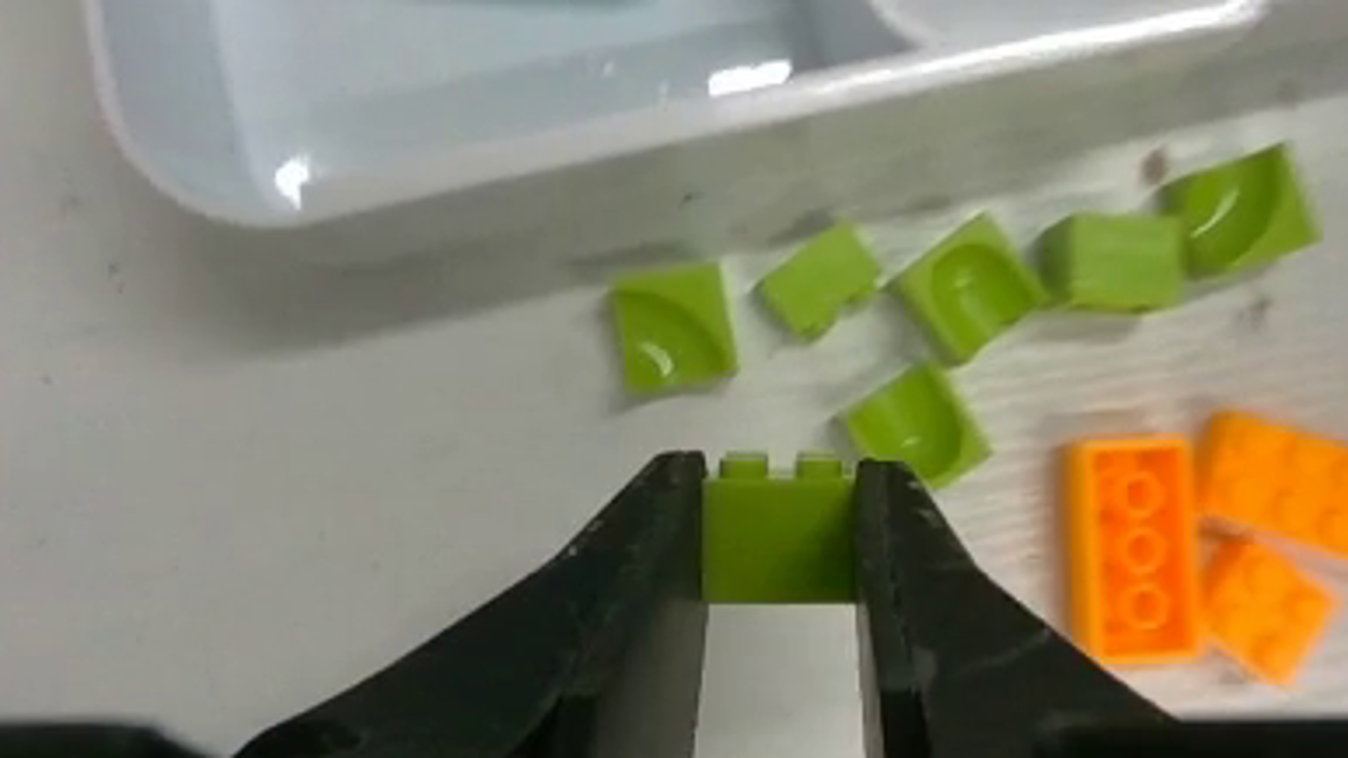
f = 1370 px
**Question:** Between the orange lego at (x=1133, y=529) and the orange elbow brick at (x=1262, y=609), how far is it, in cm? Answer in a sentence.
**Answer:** The actual distance between the orange elbow brick at (x=1262, y=609) and the orange lego at (x=1133, y=529) is close to 2.3 cm.

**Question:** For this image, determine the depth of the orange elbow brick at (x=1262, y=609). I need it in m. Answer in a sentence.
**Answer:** In camera coordinates, the orange elbow brick at (x=1262, y=609) has a depth of 0.197 m.

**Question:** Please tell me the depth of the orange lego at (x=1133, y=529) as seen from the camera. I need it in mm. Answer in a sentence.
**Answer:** From where the picture was taken, the orange lego at (x=1133, y=529) is about 194 mm away.

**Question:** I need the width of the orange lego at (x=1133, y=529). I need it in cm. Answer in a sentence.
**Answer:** The width of the orange lego at (x=1133, y=529) is 1.8 cm.

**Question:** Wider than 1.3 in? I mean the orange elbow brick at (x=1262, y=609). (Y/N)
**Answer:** N

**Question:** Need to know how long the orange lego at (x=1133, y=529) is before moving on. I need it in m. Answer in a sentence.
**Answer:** The maximum extent of the orange lego at (x=1133, y=529) is roughly 0.032 m.

